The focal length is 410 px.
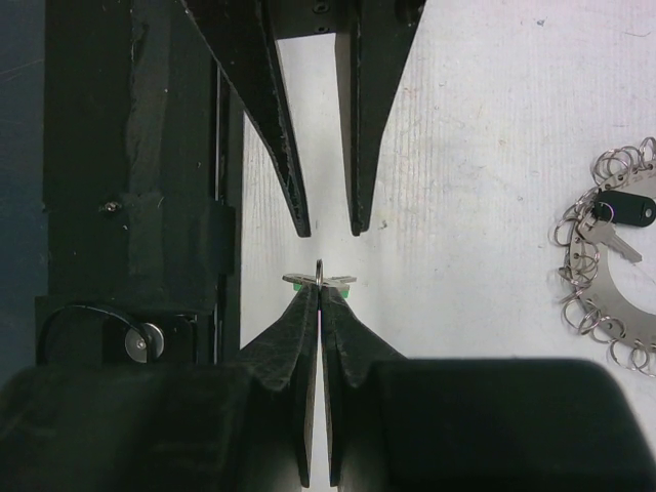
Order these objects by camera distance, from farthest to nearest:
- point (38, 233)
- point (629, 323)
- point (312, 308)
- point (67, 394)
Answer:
point (38, 233), point (629, 323), point (312, 308), point (67, 394)

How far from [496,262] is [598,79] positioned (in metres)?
0.154

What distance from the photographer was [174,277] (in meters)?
0.307

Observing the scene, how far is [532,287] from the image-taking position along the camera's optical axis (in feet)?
0.963

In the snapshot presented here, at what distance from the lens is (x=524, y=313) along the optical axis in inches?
11.56

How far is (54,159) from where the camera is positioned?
31.2cm

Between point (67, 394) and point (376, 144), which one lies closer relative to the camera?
point (67, 394)

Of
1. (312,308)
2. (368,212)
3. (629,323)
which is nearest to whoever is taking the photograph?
(312,308)

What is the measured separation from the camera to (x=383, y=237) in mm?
300

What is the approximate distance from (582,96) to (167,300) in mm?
345

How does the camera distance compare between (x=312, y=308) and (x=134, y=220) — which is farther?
(x=134, y=220)

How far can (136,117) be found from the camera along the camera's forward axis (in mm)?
310

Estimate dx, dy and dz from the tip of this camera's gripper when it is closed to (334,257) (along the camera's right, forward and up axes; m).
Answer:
(0.009, 0.152, 0.009)

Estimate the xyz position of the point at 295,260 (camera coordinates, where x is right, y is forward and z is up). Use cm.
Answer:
(-2.3, 30.3, -1.2)

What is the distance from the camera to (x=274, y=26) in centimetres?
10.6

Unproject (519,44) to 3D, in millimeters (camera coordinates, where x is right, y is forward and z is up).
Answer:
(143, 296, 148)

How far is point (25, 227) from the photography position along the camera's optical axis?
313 mm

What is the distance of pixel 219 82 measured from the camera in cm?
31.1

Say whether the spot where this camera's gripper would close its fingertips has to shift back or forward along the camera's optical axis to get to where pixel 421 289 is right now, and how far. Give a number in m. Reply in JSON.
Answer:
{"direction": "forward", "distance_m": 0.148}

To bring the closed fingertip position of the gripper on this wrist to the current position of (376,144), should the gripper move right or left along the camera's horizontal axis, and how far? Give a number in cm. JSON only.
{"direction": "right", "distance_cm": 1.9}

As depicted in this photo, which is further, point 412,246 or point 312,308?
point 412,246

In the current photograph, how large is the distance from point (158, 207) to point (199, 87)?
9.7cm

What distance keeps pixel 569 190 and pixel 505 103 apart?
0.259 feet

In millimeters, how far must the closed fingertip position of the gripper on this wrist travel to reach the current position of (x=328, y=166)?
172

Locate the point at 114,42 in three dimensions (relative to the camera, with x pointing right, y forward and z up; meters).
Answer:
(-0.165, 0.311, 0.157)

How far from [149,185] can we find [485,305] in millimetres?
269

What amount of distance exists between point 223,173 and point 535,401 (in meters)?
0.301
